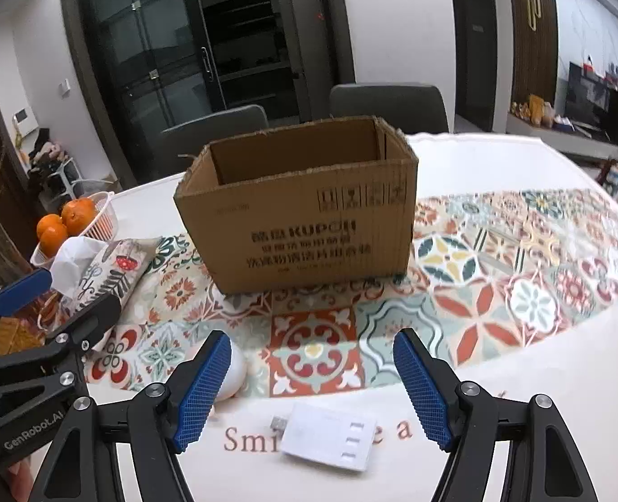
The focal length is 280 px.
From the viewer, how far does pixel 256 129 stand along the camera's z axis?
699mm

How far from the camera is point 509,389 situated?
0.639ft

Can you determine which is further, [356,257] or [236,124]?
[236,124]

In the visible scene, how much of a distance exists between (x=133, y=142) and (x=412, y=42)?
5.790ft

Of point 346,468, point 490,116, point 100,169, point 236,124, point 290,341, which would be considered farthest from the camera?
point 490,116

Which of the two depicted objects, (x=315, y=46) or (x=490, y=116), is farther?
(x=490, y=116)

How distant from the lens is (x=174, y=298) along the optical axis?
35.4 cm

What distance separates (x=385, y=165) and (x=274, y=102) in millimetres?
3250

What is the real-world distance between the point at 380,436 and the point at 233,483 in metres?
0.140

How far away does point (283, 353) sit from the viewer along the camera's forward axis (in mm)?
274

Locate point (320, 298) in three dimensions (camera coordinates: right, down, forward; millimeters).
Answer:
(13, 55, 320)

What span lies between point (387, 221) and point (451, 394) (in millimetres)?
207

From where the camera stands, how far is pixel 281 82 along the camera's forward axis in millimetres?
2801

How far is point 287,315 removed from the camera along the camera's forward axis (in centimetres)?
30.9

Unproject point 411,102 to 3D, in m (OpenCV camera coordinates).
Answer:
(0.318, -0.466, 0.735)

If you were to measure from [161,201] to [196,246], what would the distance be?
401 mm

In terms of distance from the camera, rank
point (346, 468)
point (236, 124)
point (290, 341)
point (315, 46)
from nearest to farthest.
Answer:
1. point (346, 468)
2. point (290, 341)
3. point (236, 124)
4. point (315, 46)

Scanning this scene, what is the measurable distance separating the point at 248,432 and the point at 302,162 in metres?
0.332

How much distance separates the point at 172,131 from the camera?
706 millimetres

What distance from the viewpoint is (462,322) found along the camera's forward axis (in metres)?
0.263

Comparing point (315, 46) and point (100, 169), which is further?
point (100, 169)

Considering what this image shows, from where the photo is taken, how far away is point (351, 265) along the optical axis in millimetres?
305

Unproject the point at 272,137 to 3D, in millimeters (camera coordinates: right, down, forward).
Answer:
(-48, -150, 343)
